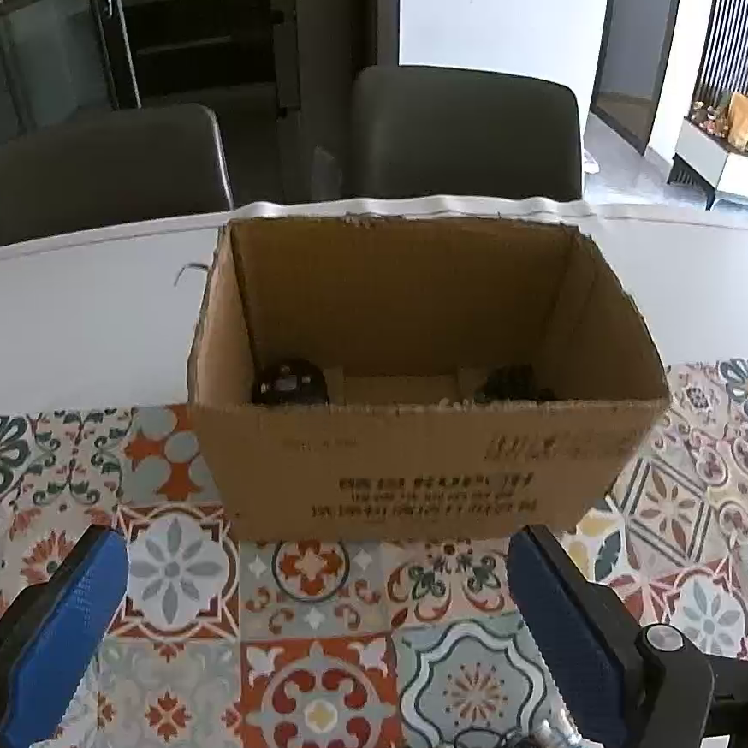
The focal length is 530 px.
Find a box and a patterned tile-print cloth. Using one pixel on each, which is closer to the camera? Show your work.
Box: at (406, 311), depth ≈ 35.8 cm
Patterned tile-print cloth: at (253, 669), depth ≈ 28.0 cm
Depths: 28.0 < 35.8
Closer to the camera: patterned tile-print cloth
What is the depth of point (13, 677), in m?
0.061
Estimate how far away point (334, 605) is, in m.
0.306
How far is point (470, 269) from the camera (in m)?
0.328
